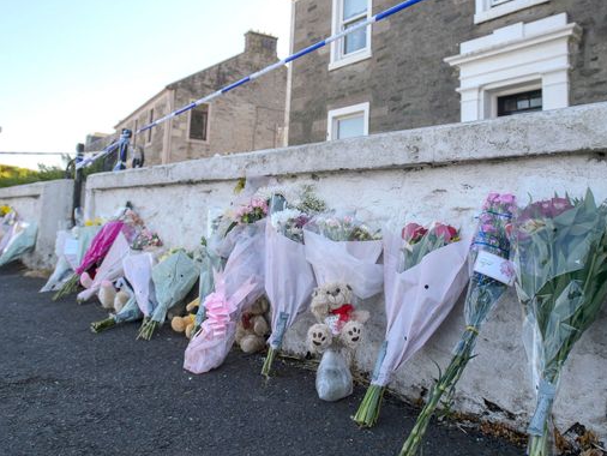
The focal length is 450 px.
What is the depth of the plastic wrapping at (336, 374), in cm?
259.8
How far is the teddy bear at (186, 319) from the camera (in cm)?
379.5
